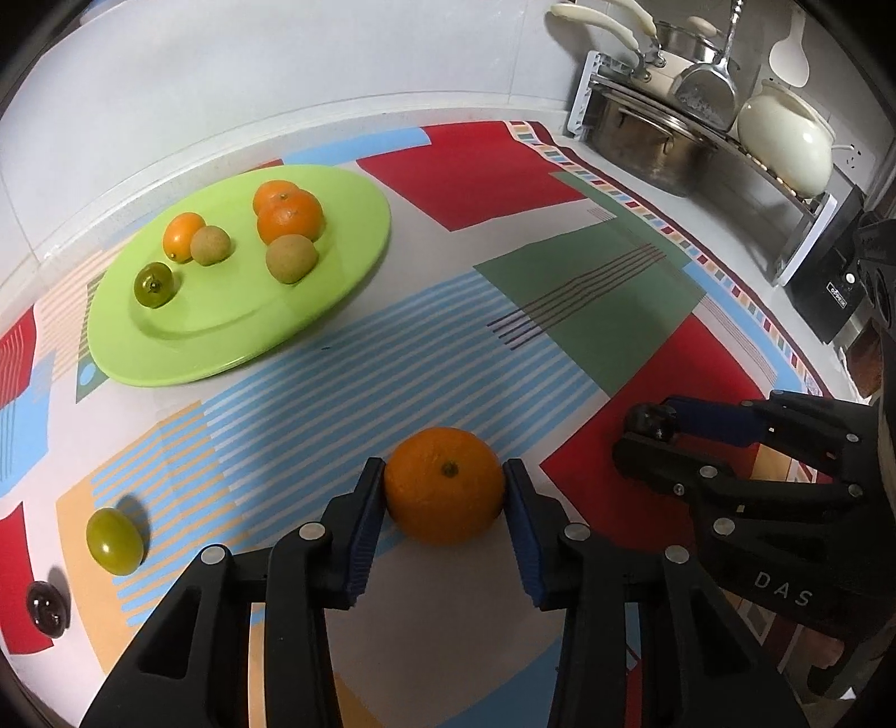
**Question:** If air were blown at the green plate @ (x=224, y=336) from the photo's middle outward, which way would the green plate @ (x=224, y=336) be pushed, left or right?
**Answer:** left

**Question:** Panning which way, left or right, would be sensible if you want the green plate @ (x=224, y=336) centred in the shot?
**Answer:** left

